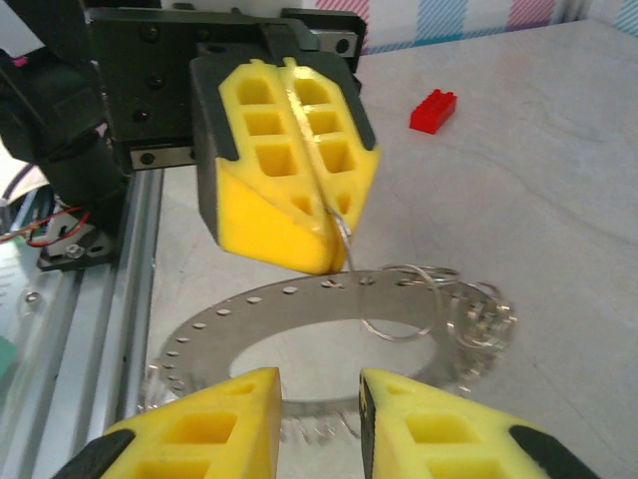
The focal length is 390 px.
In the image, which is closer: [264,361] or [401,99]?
[264,361]

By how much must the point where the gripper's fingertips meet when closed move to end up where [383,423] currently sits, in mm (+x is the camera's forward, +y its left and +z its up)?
(-27, -10, 4)

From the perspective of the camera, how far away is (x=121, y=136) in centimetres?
13.9

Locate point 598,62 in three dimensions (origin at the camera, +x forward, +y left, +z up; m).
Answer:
(0.546, -0.400, 0.251)

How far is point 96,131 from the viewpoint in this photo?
35.0cm

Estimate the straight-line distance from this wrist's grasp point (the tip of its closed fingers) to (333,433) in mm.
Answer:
159

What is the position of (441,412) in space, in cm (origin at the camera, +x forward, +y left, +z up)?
(7.0, -2.3, -3.1)

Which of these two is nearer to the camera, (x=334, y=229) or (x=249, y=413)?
(x=249, y=413)

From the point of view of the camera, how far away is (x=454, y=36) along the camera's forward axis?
700mm

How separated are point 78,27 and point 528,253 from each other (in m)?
0.34

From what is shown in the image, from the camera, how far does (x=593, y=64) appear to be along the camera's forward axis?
54.3 cm

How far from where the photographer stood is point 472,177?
38.9cm

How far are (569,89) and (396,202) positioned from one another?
0.32m

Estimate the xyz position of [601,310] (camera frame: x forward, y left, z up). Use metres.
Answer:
(0.275, -0.204, -0.050)

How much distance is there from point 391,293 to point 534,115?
0.45 m

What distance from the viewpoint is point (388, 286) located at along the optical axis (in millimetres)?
113

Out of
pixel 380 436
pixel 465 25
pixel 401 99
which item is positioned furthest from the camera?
pixel 465 25

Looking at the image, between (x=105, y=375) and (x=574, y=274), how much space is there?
35.3 centimetres

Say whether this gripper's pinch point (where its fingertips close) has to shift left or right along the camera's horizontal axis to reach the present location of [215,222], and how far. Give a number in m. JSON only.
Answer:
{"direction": "left", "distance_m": 0.031}

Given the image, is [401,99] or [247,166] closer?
[247,166]

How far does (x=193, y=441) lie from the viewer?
0.07 m

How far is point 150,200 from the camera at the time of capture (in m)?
0.40

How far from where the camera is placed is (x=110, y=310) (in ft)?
1.02

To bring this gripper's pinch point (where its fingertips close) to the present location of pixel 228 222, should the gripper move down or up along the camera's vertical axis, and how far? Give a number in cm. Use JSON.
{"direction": "up", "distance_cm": 4.0}

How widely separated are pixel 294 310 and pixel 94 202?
0.34 meters

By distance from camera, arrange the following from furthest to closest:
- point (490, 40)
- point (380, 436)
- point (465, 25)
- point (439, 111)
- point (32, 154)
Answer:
1. point (465, 25)
2. point (490, 40)
3. point (439, 111)
4. point (32, 154)
5. point (380, 436)

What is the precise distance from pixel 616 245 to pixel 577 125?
0.633 ft
